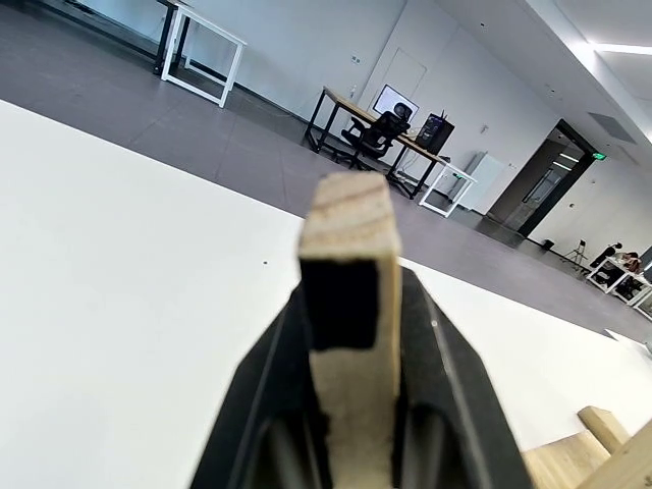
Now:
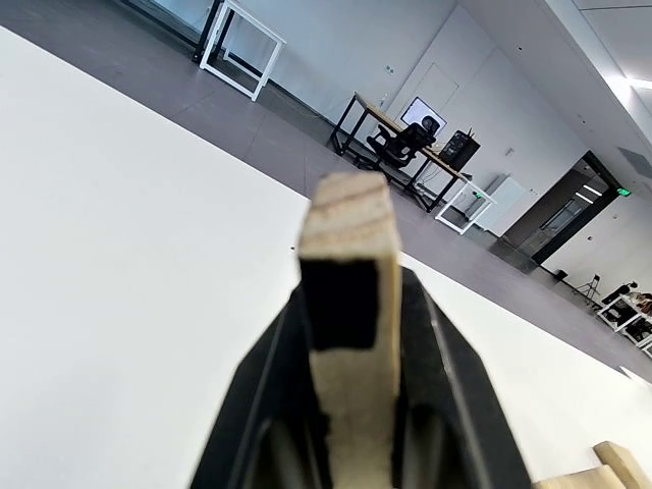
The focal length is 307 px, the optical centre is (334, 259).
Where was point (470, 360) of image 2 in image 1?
on the gripper
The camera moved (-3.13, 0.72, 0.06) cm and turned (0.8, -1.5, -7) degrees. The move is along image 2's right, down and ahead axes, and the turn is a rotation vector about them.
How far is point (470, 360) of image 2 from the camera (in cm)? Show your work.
In image 1: it moves with the camera, so can't triangulate
Depth ≈ 5.8 cm
